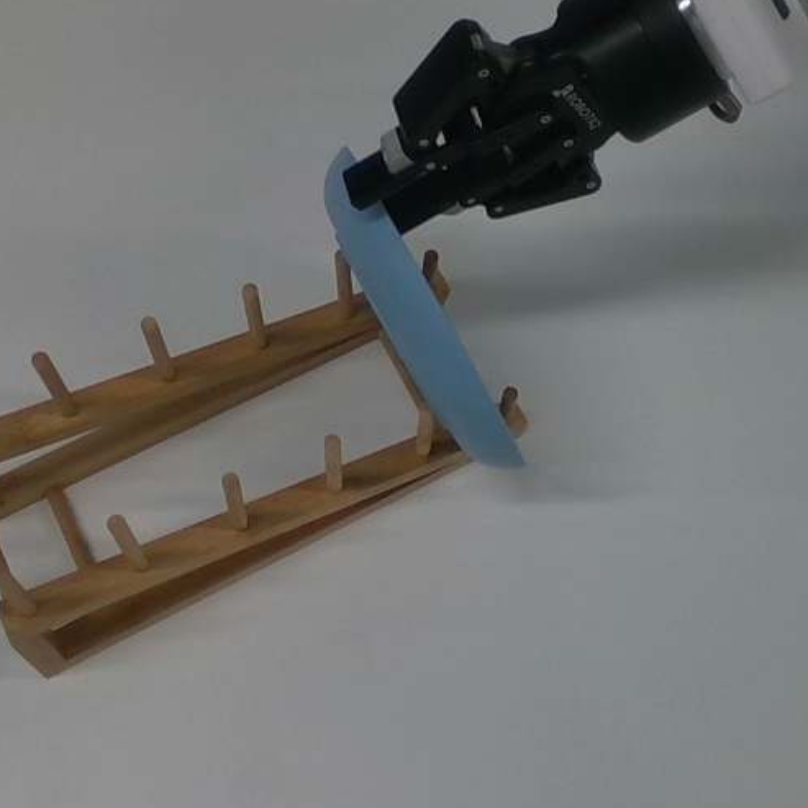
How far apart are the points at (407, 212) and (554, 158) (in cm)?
7.8
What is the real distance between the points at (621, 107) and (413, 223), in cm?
12.4
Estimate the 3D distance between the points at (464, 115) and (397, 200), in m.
0.07
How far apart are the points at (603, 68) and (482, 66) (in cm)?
5.3
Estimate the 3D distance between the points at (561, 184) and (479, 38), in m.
0.11
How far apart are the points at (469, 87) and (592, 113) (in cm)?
7.3
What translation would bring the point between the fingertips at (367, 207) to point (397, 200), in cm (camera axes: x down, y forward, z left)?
-0.4, 1.1, -1.4
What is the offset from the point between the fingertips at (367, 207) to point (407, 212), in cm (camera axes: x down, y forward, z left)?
0.2, 0.6, -1.9
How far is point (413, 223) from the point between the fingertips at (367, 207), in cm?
2.4
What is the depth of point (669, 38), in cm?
62.3
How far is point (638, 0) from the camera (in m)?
0.63
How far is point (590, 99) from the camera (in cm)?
66.4
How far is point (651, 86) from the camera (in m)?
0.63
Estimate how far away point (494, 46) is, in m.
0.63
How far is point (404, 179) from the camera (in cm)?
67.3
